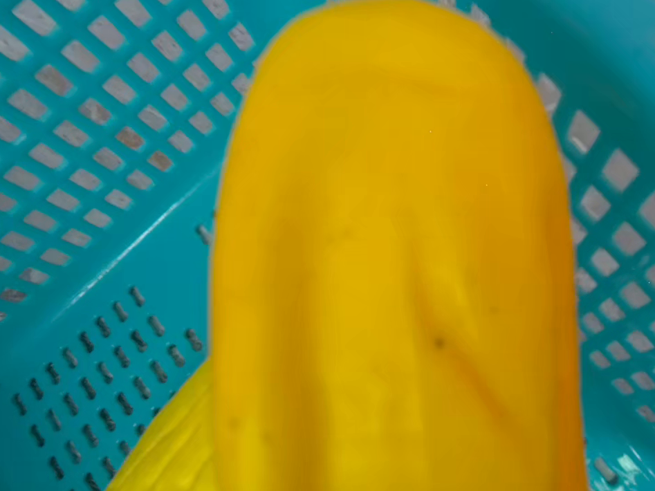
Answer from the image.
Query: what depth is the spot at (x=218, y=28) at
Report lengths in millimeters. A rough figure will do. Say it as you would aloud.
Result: one hundred ninety-four millimetres
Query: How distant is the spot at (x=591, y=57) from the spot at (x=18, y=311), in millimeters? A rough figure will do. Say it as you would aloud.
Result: two hundred twenty-nine millimetres
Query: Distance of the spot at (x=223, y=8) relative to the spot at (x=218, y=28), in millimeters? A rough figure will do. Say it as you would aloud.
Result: seven millimetres
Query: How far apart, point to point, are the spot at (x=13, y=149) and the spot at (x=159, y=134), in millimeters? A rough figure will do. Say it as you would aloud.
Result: forty-five millimetres
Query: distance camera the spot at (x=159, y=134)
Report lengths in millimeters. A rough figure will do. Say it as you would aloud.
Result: two hundred seven millimetres
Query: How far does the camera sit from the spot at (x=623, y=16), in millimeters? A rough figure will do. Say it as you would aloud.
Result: seventy-seven millimetres
